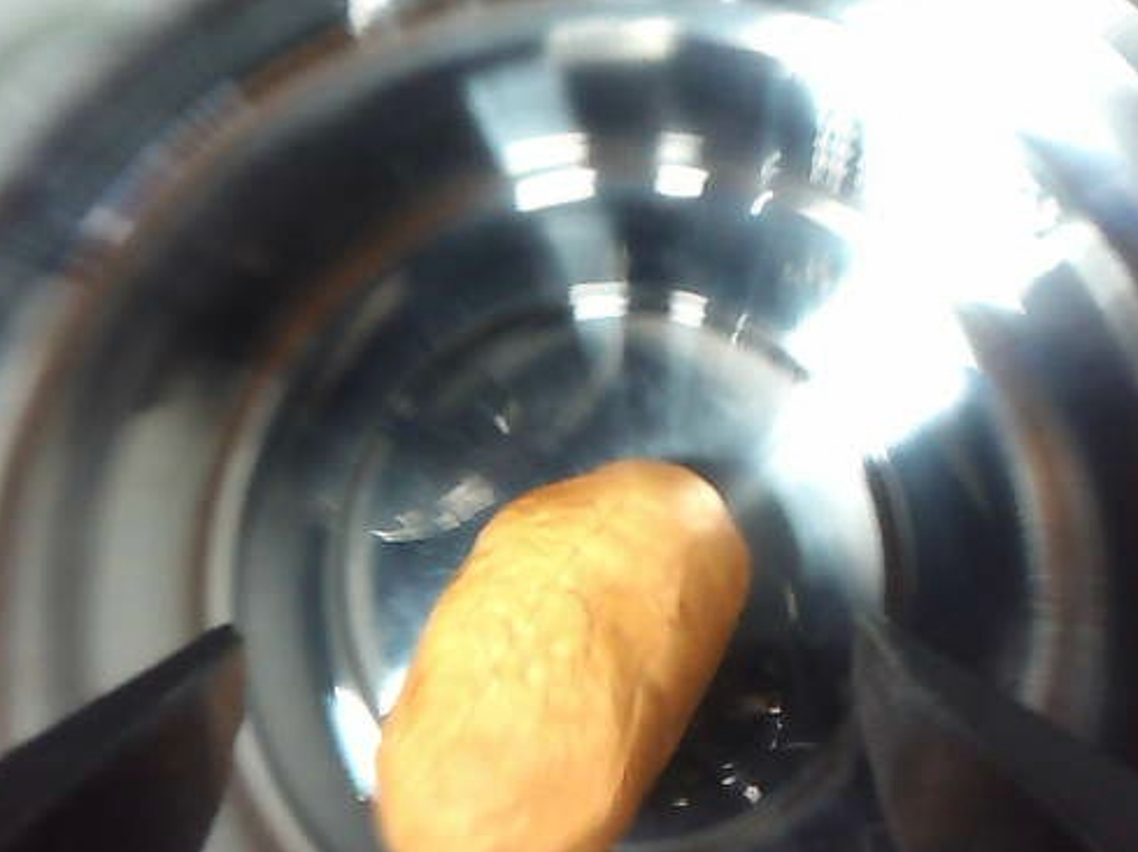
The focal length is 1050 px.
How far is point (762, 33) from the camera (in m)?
0.180
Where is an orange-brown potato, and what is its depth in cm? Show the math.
Position in the image: (580, 629)
Edge pixels: (430, 615), (676, 742)
Apparent span = √((676 − 430)² + (742 − 615)²) = 277 px
True span ≈ 4.9 cm
Distance = focal length × true span / apparent span = 1050 × 4.9 / 277 = 18.6 cm
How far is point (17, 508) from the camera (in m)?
0.194
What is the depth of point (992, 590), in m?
0.215
